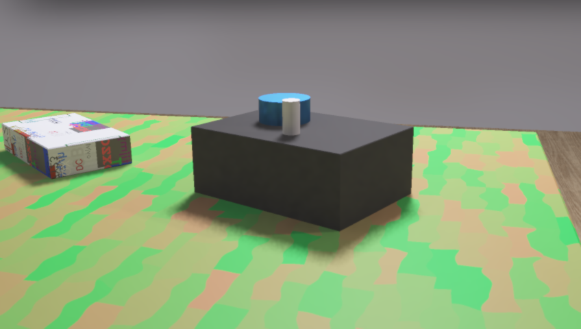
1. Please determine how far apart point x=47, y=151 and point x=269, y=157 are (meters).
0.198
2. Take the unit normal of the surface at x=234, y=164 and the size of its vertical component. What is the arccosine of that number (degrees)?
90
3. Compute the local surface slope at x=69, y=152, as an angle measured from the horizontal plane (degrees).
90
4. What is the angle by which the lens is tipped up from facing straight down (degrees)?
74
